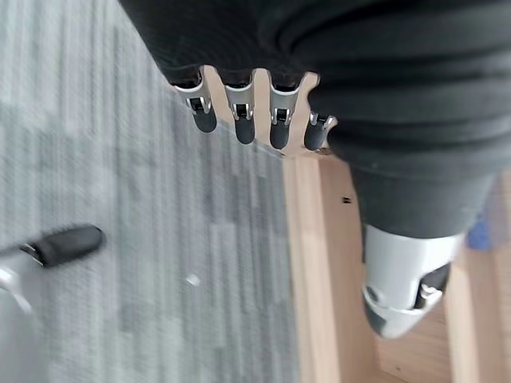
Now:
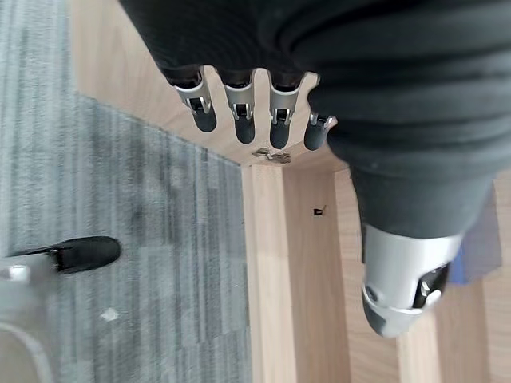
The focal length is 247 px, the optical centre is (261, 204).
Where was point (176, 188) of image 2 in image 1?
[235, 175]
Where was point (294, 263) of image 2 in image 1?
[331, 242]
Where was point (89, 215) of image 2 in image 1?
[174, 195]
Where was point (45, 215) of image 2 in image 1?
[142, 194]
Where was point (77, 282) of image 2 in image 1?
[168, 251]
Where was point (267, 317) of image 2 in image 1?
[312, 287]
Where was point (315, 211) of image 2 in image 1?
[345, 199]
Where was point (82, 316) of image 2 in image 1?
[172, 281]
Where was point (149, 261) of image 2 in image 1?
[218, 237]
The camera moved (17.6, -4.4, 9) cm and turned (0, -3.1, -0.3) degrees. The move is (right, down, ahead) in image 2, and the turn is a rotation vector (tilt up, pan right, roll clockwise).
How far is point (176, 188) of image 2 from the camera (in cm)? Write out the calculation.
Match in image 1: (235, 175)
Lens distortion: small
Without the rotation = (235, 175) rotated by (0, 3.1, 0.3) degrees = (249, 175)
Disparity in x = 249 - 176 = 73 px
Pixels from centre = 249 - 261 = -12 px
Depth = (focal length * move right - pixels from centre * move ahead) / disparity = (247 * 17.6 - (-12) * 9) / 73 = (4347.2 - (-108)) / 73 = 4455.2 / 73 = 61.0 cm
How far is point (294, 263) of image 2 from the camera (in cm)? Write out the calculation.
Match in image 1: (331, 242)
Lens distortion: small
Without the rotation = (331, 242) rotated by (0, 3.1, 0.3) degrees = (345, 243)
Disparity in x = 345 - 294 = 51 px
Pixels from centre = 345 - 261 = 84 px
Depth = (focal length * move right - pixels from centre * move ahead) / disparity = (247 * 17.6 - 84 * 9) / 51 = (4347.2 - 756) / 51 = 3591.2 / 51 = 70.4 cm
